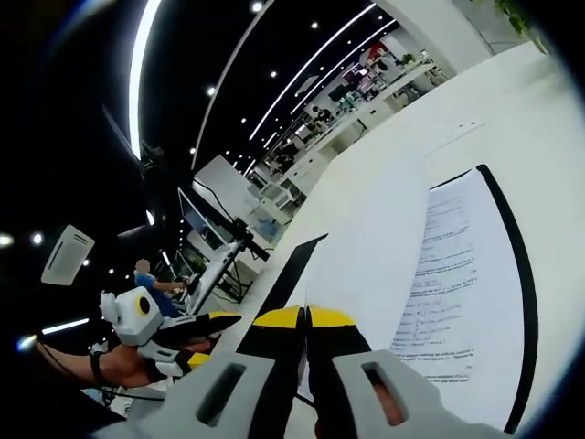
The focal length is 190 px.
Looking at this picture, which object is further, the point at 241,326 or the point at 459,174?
the point at 241,326

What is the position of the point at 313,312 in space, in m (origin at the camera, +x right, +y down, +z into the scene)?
(0.008, 0.049, 0.098)

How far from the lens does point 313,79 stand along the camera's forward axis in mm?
4768

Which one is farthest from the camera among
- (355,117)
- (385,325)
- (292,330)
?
(355,117)

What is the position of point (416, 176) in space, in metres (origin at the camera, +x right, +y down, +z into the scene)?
(0.221, -0.090, 0.310)

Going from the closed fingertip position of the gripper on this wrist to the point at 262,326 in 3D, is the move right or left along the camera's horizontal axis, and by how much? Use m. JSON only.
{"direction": "left", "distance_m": 0.021}

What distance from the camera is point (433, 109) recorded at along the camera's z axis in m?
0.433

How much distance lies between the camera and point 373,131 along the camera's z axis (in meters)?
0.840

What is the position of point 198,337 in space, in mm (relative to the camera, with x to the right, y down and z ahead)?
(-152, 172, 226)

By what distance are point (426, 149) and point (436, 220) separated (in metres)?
0.240

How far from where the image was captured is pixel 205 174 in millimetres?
4407

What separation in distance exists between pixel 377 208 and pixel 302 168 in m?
2.536

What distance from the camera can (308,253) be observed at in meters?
0.453

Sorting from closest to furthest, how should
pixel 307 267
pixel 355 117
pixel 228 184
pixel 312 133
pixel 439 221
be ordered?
pixel 439 221 < pixel 307 267 < pixel 355 117 < pixel 228 184 < pixel 312 133

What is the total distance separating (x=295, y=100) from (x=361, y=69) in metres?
2.334

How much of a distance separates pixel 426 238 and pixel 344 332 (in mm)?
180

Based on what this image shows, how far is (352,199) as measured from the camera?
0.475 meters

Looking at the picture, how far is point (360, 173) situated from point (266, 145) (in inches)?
217.49

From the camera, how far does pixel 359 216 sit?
1.268 ft

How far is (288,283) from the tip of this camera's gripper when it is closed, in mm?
305

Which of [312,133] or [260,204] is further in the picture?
[312,133]

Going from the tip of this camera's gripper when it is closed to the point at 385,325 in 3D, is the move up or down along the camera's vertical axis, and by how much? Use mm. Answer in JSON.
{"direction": "down", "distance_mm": 39}

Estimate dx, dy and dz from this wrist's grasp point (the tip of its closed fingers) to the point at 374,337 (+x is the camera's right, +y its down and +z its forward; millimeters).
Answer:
(71, 51, 34)

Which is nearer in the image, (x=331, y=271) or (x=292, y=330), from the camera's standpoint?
(x=292, y=330)

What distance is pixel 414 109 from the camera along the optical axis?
588 millimetres

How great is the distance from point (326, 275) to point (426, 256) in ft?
0.583

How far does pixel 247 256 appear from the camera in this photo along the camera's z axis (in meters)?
2.039
